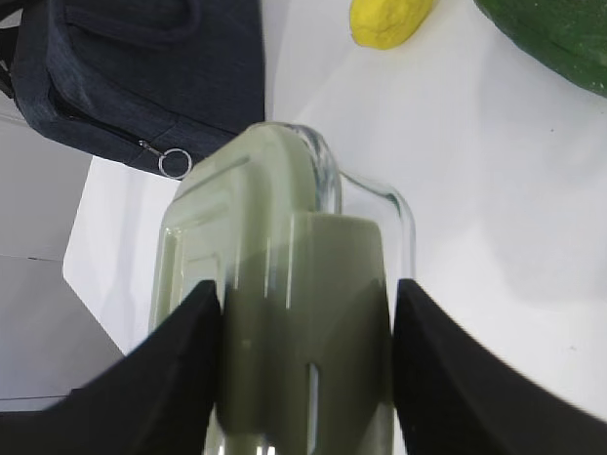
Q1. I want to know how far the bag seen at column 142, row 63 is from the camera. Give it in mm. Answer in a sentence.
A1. Seen from the camera, the bag seen at column 142, row 63 lies at a depth of 391mm.

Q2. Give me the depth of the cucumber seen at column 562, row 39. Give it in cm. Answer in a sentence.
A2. Measured from the camera, the cucumber seen at column 562, row 39 is 23.4cm away.

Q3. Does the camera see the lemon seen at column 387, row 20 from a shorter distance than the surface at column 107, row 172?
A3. Yes.

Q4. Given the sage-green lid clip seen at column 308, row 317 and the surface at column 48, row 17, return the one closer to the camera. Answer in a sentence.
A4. For the sage-green lid clip seen at column 308, row 317 versus the surface at column 48, row 17, closer to the camera is the sage-green lid clip seen at column 308, row 317.

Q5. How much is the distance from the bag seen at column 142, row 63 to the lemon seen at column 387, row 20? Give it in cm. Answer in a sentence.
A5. The vector from the bag seen at column 142, row 63 to the lemon seen at column 387, row 20 has a length of 20.0cm.

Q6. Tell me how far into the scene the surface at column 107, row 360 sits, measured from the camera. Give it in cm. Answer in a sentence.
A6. Looking through the camera, the surface at column 107, row 360 is about 164.7cm away.

